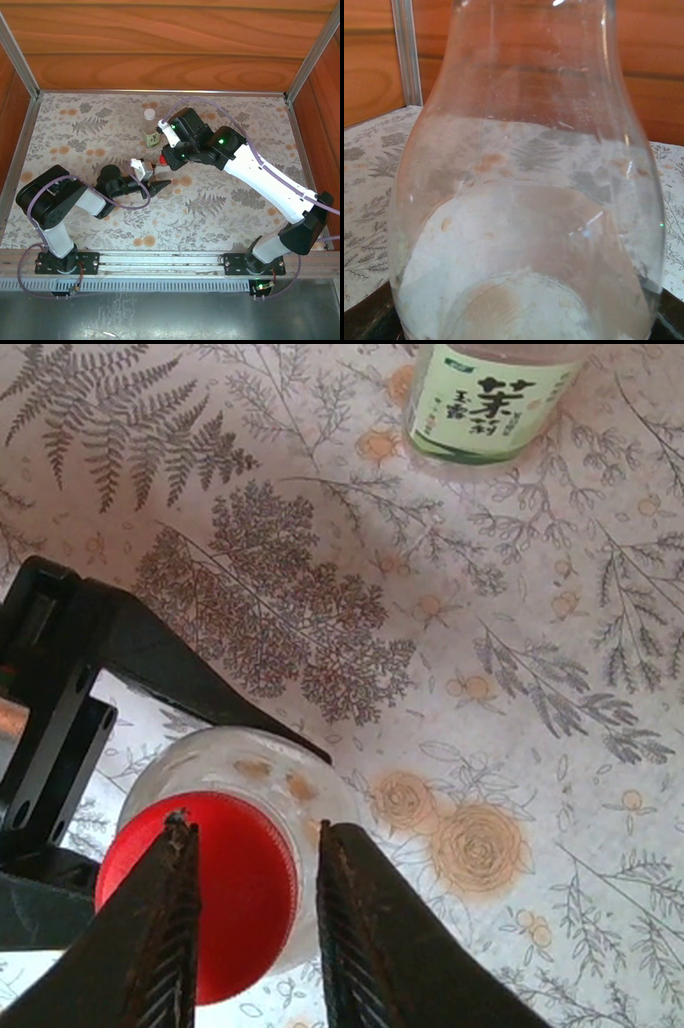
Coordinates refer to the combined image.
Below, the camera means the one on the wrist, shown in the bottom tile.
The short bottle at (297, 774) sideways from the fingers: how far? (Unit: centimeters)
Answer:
right by 1.0 cm
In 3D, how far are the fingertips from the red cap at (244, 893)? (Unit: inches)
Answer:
~0.3 in
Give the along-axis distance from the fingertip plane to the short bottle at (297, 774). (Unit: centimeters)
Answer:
~6.4 cm
